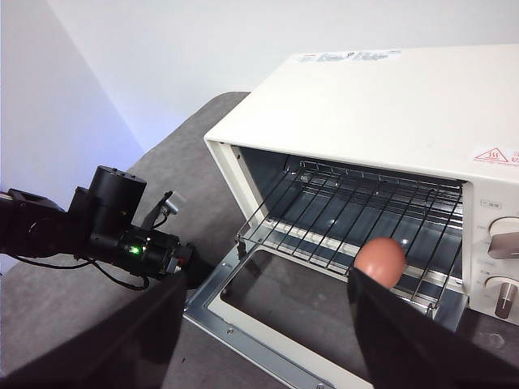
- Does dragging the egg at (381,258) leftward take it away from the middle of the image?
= no
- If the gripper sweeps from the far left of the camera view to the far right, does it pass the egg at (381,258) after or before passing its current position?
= after
